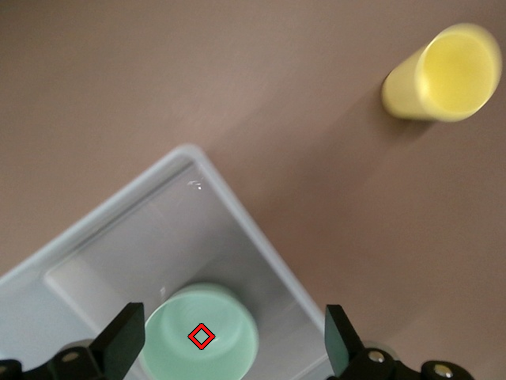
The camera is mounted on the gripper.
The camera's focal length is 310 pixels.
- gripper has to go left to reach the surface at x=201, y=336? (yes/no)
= yes
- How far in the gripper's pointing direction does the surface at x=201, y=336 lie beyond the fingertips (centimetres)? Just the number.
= 18.8
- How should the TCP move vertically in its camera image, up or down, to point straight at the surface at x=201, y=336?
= down
